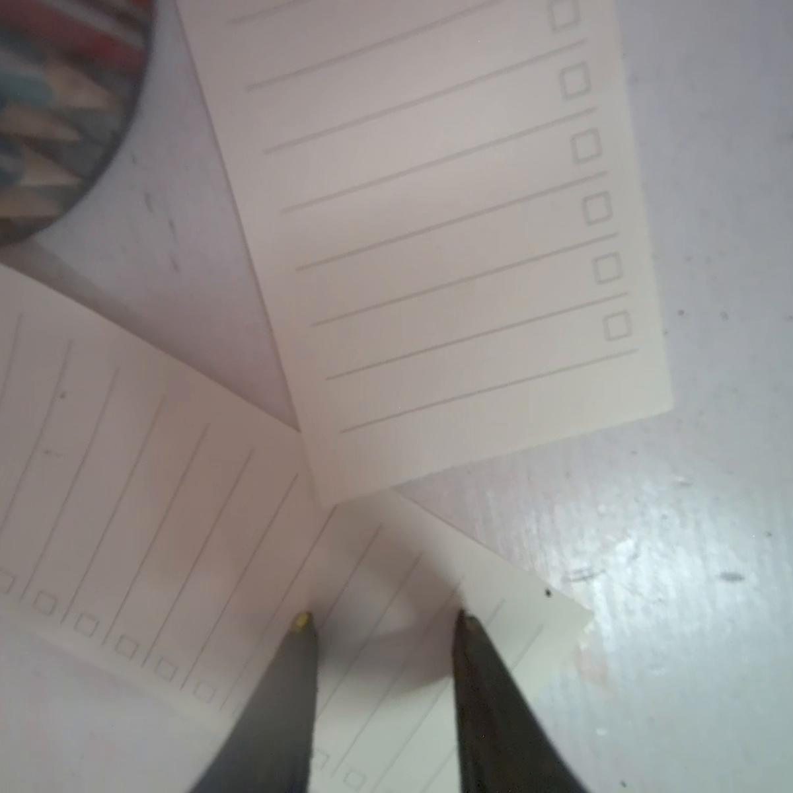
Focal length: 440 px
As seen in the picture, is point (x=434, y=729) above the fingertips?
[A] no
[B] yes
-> [A]
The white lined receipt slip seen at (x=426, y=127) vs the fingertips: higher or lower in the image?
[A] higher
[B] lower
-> [A]
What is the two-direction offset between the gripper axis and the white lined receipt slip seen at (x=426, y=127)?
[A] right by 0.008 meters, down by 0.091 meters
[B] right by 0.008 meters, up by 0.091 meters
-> [B]
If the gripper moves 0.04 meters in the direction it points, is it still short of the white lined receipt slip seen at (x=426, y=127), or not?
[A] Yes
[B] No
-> [B]
